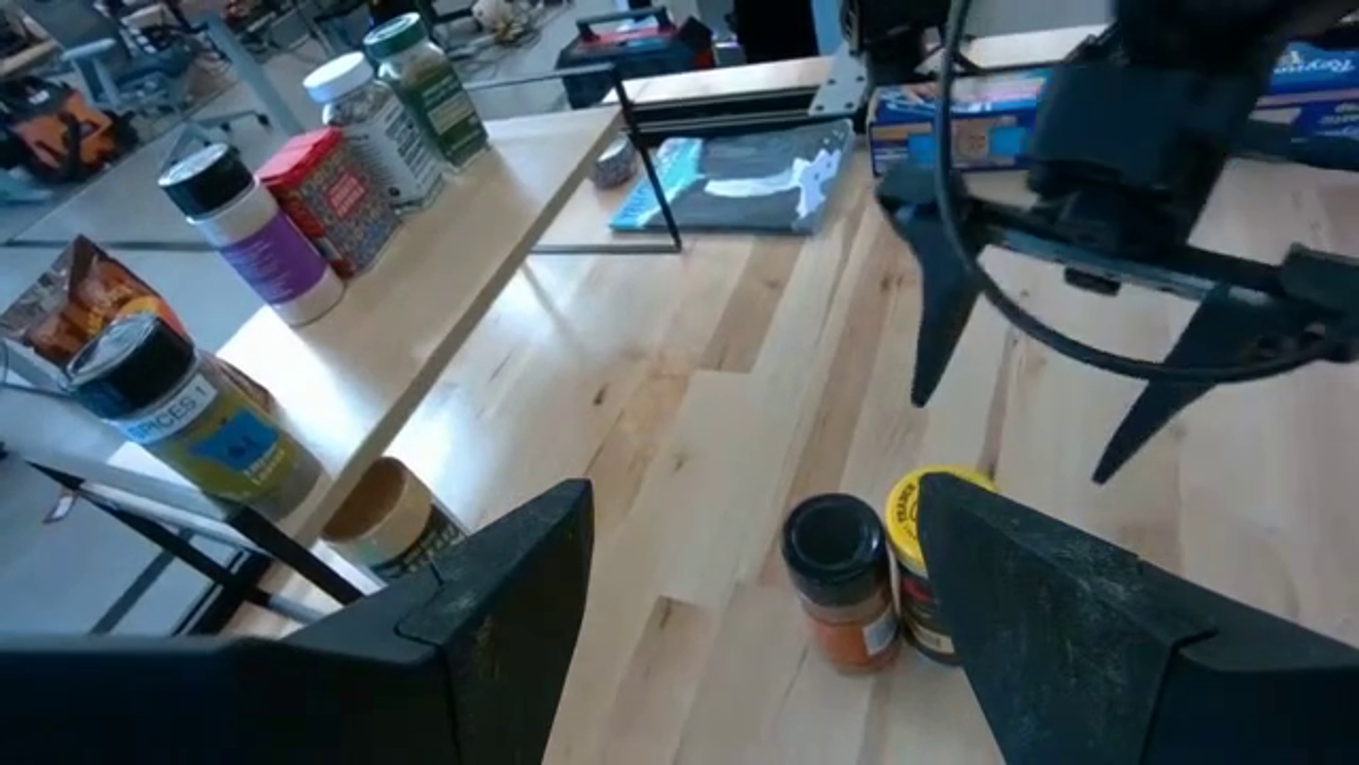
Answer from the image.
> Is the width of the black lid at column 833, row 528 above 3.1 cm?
yes
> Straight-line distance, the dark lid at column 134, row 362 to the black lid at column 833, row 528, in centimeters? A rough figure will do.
approximately 29 cm
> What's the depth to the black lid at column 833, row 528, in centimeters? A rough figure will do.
approximately 30 cm
